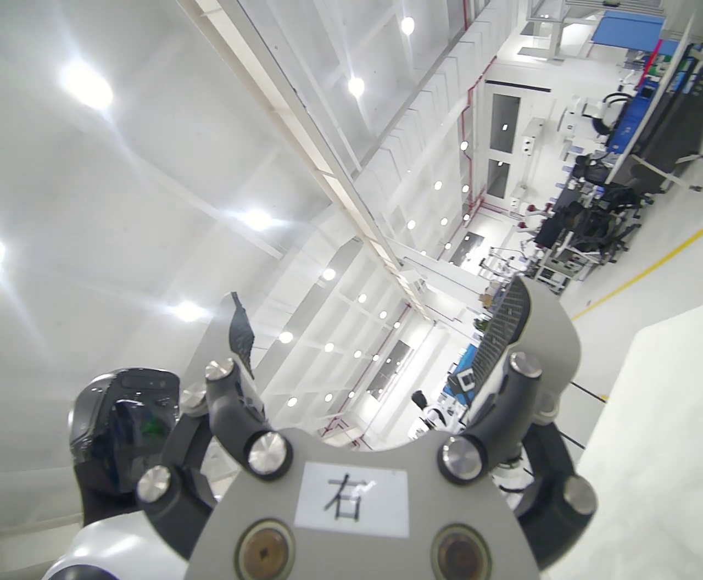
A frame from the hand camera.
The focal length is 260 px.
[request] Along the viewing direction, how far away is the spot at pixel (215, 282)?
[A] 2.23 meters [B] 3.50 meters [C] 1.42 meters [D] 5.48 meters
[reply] [B] 3.50 meters
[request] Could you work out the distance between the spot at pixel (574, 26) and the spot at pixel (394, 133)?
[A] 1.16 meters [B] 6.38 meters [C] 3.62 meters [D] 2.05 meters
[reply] [C] 3.62 meters
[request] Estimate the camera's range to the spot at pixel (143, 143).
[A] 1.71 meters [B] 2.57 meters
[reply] [B] 2.57 meters
